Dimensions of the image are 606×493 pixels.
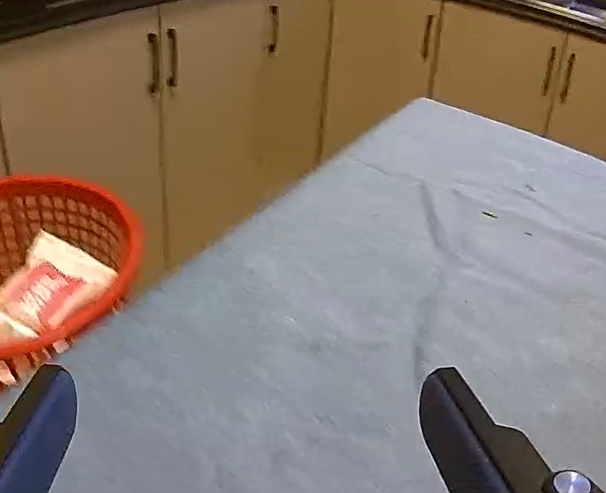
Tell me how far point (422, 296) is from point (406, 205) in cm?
11.2

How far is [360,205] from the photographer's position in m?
0.42

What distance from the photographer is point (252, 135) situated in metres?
1.47

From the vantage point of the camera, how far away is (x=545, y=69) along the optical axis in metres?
1.33

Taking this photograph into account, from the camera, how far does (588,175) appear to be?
52.9cm

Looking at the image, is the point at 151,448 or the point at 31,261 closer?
the point at 151,448

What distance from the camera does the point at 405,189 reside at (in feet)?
1.49

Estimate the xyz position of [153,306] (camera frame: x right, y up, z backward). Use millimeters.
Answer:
(-85, -35, -301)

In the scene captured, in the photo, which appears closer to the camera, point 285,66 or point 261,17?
point 261,17

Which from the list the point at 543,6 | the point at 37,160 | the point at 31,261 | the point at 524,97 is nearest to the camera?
the point at 31,261

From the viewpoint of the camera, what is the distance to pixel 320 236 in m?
0.38

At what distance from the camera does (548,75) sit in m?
1.34

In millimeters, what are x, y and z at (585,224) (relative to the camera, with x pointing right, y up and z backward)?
(257, 18, -441)

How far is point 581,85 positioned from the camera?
4.259ft

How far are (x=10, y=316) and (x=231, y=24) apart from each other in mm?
1063

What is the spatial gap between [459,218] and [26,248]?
365mm

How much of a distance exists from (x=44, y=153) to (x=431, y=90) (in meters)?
1.13

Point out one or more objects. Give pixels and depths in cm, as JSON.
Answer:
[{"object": "table cloth", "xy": [431, 325], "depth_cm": 31.7}]
